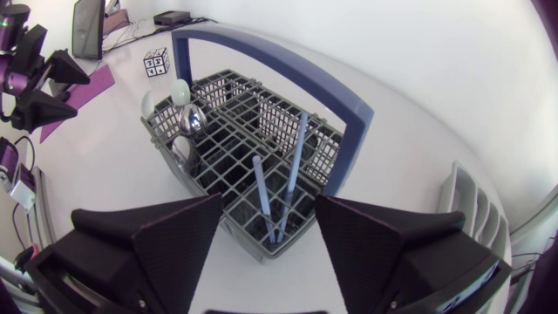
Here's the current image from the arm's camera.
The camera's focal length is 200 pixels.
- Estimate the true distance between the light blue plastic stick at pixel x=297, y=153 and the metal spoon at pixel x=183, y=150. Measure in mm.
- roughly 89 mm
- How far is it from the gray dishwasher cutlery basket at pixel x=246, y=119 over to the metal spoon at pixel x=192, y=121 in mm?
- roughly 62 mm
